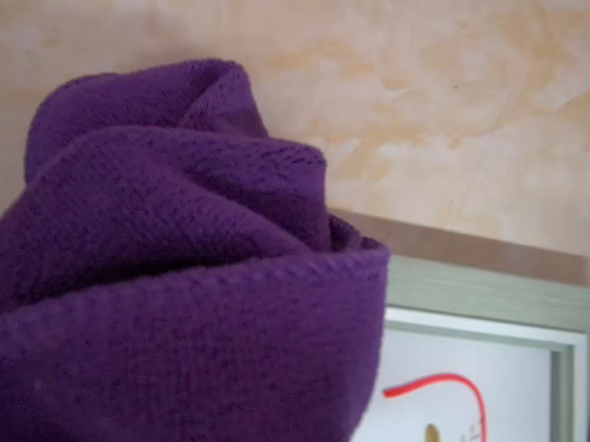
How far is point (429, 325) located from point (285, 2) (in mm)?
131

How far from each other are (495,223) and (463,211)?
0.02 m

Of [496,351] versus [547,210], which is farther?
[547,210]

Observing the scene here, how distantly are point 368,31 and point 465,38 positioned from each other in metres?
0.05

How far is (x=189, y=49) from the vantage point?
0.484ft

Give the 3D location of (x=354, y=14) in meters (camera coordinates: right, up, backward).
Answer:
(0.024, 0.079, -0.170)

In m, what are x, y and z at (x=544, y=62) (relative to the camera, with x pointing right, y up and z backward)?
(0.112, 0.067, -0.194)

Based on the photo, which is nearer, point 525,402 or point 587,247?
point 525,402

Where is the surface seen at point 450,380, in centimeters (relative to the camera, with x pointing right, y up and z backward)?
(5.9, -5.7, -15.3)

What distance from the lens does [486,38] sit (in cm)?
18.6

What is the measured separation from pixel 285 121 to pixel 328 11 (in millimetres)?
49

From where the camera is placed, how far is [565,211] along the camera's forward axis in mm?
184

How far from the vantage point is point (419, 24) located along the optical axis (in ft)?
0.58

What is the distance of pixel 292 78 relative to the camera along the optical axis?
15.7 centimetres

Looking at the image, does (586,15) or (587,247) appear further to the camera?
(586,15)

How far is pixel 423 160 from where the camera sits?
0.17 metres

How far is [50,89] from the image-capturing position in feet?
0.43

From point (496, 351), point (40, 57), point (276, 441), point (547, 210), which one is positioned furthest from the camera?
point (547, 210)

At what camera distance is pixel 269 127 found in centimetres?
15.1

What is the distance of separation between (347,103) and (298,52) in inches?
1.06

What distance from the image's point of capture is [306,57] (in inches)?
6.31

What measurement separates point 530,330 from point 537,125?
0.09 meters

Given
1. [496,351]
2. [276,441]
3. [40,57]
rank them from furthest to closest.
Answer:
[496,351]
[40,57]
[276,441]
